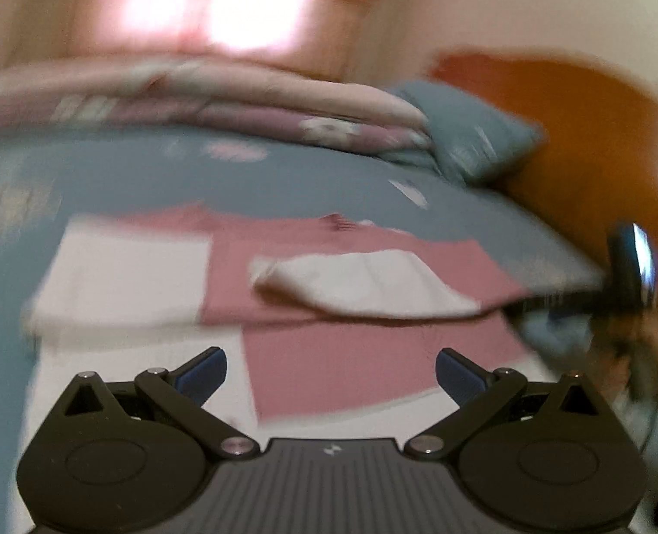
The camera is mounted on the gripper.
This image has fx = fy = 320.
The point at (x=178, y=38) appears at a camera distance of 157.2 centimeters.
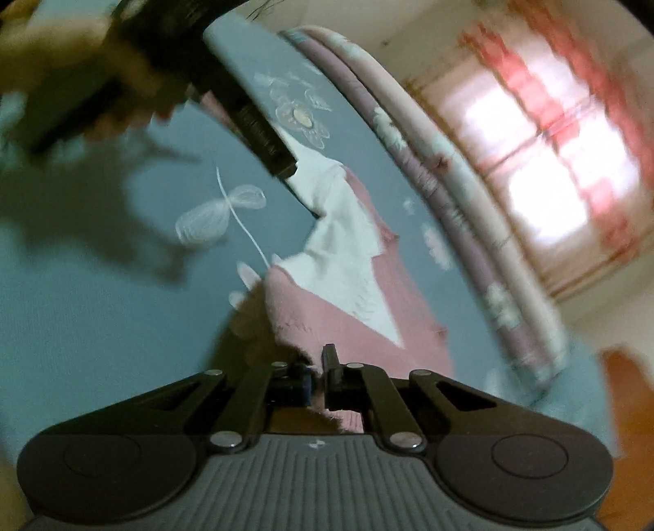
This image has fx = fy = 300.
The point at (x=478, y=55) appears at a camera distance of 171.7 centimeters.
